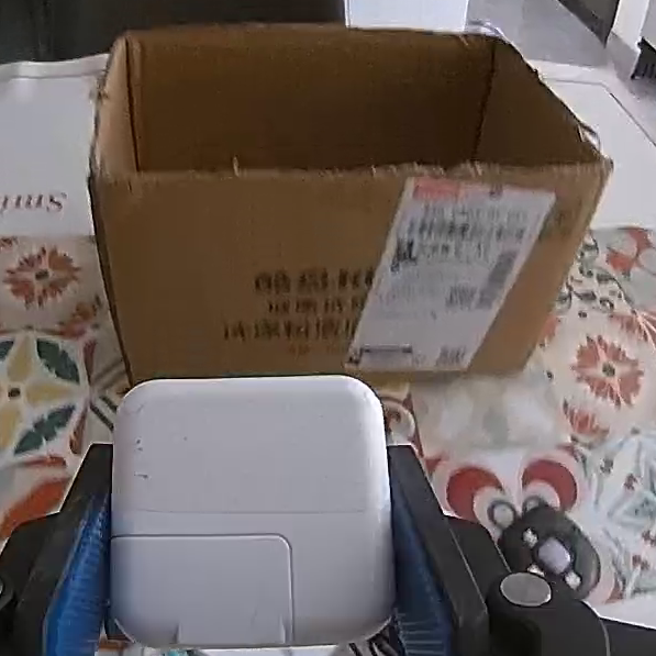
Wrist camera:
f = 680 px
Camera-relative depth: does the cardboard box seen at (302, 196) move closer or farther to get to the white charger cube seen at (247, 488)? Closer.
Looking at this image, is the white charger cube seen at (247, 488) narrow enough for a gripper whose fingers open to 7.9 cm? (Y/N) Y.
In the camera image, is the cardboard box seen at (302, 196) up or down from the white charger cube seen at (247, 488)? Up.
